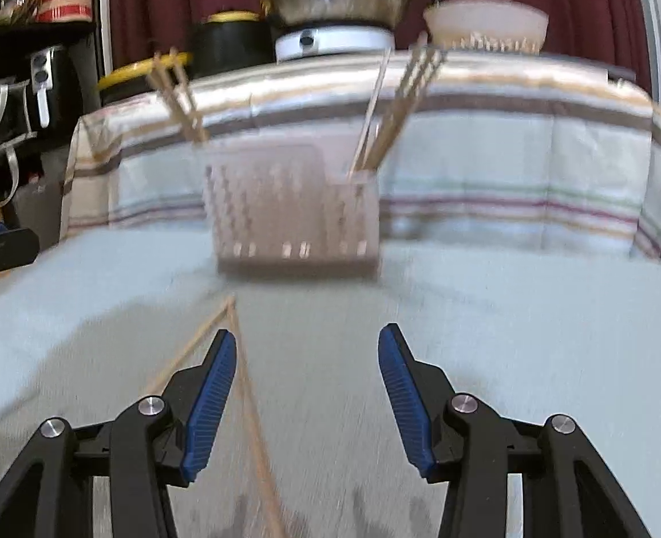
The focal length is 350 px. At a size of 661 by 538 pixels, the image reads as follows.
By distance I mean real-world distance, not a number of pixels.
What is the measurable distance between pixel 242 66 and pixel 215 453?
767 mm

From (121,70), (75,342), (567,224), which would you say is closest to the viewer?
(75,342)

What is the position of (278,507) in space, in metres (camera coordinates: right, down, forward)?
(-0.024, 0.124, 0.149)

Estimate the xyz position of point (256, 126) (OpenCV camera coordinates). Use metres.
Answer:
(-0.117, -0.226, 0.515)

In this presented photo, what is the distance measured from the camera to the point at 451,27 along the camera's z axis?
44.7cm

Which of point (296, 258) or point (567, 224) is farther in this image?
point (567, 224)

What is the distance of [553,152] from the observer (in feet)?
1.284

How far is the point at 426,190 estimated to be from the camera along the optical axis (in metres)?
0.479

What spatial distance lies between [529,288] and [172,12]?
134.8cm

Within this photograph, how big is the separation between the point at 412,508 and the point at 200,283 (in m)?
0.311

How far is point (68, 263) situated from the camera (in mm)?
447

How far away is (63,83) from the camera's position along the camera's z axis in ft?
2.453

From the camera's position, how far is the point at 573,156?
377 mm

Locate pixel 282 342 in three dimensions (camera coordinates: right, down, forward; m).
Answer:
(-0.038, 0.059, 0.273)

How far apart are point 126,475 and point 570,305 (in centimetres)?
34.9

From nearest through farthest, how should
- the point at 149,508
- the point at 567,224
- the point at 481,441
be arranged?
the point at 149,508 < the point at 481,441 < the point at 567,224

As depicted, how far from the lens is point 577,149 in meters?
0.370

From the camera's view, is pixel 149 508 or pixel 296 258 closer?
pixel 149 508

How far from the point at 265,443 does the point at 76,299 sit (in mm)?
318

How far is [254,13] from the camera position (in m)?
0.906

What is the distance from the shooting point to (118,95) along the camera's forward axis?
69.7 cm

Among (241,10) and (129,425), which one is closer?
(129,425)

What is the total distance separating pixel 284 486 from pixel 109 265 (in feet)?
1.340
